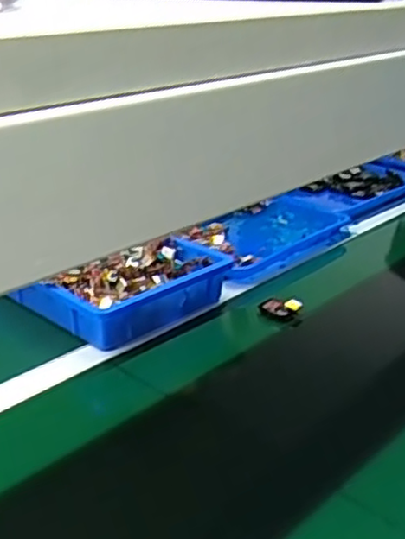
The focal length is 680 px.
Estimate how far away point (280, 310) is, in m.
0.91
